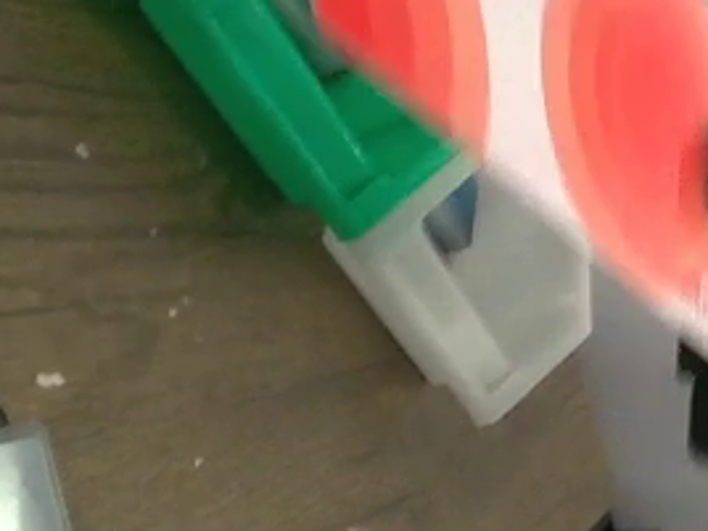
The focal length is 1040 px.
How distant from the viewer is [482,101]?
4.58 inches

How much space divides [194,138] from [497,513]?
25.1cm

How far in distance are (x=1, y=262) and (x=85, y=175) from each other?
0.049 meters

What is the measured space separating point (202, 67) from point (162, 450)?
13.9 cm

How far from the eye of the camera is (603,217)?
132mm

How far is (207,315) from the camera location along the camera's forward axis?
36.6 cm

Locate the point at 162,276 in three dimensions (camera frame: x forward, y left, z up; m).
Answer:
(0.351, 0.062, -0.004)

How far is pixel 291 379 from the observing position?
0.399m

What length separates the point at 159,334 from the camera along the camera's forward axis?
342 mm

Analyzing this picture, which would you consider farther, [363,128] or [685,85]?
[363,128]

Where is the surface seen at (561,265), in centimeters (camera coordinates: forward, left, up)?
(50.7, -10.3, 0.0)

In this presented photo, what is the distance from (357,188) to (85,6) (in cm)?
11.4

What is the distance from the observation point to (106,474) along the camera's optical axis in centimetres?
30.3

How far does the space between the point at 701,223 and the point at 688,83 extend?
2.1cm

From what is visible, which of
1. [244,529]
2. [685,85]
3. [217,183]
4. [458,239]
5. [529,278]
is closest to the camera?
[685,85]

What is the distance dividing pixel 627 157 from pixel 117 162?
0.242m

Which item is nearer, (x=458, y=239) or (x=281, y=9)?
(x=281, y=9)

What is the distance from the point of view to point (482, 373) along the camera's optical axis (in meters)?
0.459

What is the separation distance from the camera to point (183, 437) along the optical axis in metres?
0.335

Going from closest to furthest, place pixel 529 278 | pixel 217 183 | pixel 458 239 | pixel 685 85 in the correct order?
pixel 685 85, pixel 217 183, pixel 529 278, pixel 458 239

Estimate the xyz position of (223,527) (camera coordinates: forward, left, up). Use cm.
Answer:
(33.8, 4.1, -8.3)

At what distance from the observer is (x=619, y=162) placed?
13.5 centimetres

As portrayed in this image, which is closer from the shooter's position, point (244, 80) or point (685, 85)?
point (685, 85)
